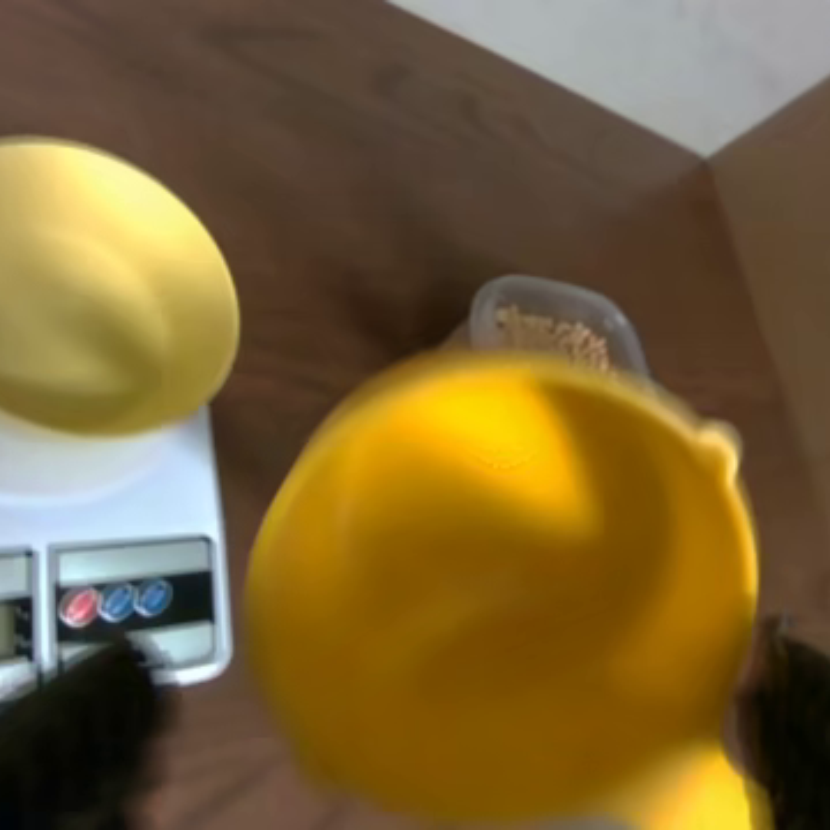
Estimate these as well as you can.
- If I wanted my jaws lined up with the blue MODE button located at (157,591), how far would I slide sideways? Measure in meters. Reply in plain English.
- Taken left-right from the claw, the blue MODE button located at (157,591) is located 0.130 m to the left.
- Could you estimate how far the yellow scoop located at (506,579) is from the fingertips of the gripper? Measure in meters. Reply in plain English.
- The straight-line distance between the gripper tips and the yellow scoop located at (506,579) is 0.030 m.
- How much does the wrist need to advance for the fingertips to be even with the blue MODE button located at (157,591)? Measure in meters. Reply in plain English.
- The fingertips would come level with the blue MODE button located at (157,591) after a forward move of 0.183 m.
